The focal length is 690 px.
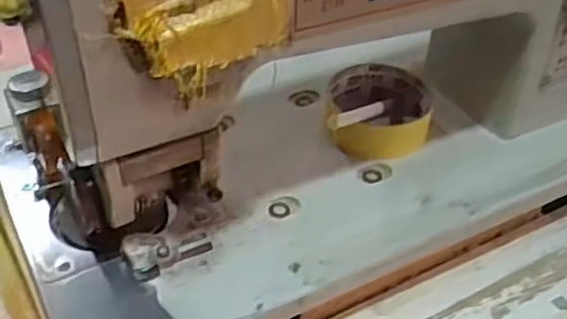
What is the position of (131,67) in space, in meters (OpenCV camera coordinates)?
(-0.072, -0.044, 0.334)

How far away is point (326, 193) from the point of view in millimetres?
475

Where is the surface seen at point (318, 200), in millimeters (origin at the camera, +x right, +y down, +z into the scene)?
(24, 28, 469)

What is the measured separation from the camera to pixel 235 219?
17.92 inches

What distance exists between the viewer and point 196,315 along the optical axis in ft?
1.301

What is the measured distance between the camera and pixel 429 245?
44.7 centimetres

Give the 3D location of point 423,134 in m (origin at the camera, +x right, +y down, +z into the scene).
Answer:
(0.106, -0.019, 0.517)

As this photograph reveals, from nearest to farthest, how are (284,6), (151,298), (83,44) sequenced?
1. (83,44)
2. (284,6)
3. (151,298)

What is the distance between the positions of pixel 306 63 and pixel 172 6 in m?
0.294

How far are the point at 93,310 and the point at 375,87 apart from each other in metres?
0.283

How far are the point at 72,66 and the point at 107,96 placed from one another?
0.025 metres

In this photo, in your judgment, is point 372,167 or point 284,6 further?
point 372,167

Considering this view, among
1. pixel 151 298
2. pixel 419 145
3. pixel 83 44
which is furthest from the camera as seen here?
pixel 419 145

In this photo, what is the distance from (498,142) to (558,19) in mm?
101

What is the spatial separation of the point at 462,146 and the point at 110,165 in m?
0.266

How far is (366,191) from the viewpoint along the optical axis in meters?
0.474

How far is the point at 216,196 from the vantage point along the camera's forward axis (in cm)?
43.4

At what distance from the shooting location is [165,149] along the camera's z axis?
39.0 centimetres

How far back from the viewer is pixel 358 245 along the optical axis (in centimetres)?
43.4

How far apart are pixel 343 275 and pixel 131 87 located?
170 mm

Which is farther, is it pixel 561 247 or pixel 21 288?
pixel 561 247

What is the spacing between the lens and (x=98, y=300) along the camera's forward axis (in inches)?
16.19

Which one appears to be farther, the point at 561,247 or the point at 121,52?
the point at 561,247
